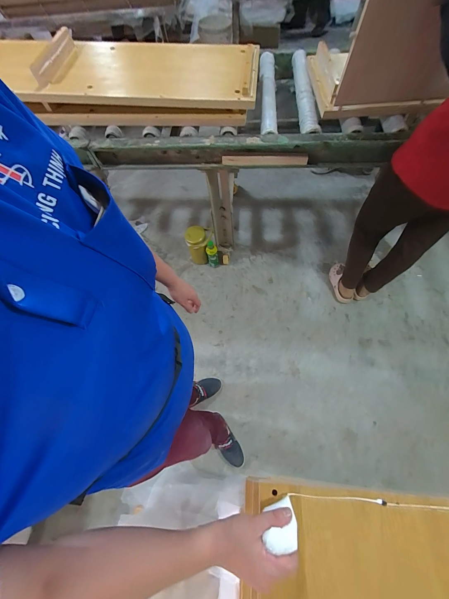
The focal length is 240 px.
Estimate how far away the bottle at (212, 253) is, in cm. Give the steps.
Endpoints: (209, 240), (214, 267)
Actual size: about 16.6 cm
Size in the image = sqrt((214 - 209)^2 + (267 - 240)^2) = 27 px
Distance = focal length * actual size / size in the image = 240 * 16.6 / 27 = 147.6 cm
